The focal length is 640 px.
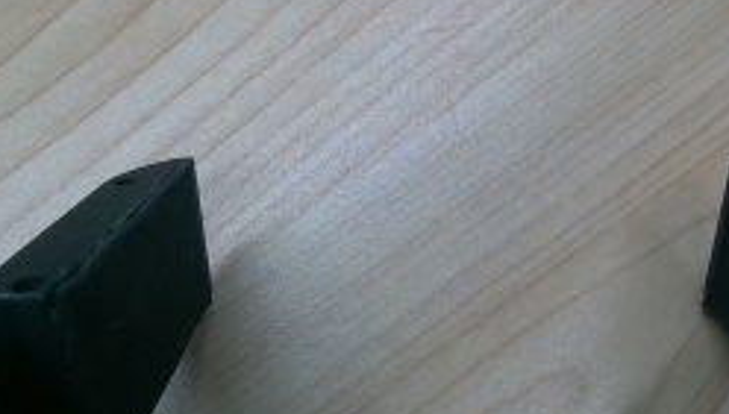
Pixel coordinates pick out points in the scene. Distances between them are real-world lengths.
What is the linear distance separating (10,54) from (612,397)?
0.129 m

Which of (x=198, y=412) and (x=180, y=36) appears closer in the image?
(x=198, y=412)

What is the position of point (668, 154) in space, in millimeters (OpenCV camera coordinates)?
(57, -10, 114)

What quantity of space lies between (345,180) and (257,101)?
2.4 cm

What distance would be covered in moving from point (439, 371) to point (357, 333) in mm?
15

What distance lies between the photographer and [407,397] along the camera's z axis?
0.332 feet

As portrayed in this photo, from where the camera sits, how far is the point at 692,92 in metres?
0.119

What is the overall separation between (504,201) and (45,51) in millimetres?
94

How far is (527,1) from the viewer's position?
0.425ft

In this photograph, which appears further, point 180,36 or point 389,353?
point 180,36

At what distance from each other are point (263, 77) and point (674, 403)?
0.094 m

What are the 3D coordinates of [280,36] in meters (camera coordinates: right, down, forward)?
(-0.016, -0.034, 0.129)

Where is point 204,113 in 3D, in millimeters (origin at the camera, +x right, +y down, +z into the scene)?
(-30, -18, 123)

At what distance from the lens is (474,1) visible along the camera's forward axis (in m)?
0.130

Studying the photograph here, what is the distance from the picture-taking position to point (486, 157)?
0.116m

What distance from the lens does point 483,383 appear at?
0.101 meters

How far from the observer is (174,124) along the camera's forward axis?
0.122 meters

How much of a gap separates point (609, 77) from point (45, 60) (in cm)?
11.0

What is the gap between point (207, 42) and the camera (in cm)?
13.0

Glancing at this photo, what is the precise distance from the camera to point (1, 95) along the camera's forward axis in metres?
0.127
